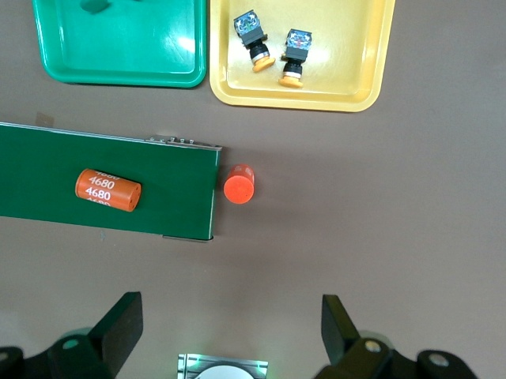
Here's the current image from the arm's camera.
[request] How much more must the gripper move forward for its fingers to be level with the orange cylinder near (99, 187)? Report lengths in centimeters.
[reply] 29.6 cm from the fingertips.
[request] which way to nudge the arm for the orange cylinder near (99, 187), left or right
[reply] It's left for the orange cylinder near (99, 187).
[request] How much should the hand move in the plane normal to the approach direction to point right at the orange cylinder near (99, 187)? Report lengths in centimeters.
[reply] It's 21.8 cm left and 3.1 cm up.
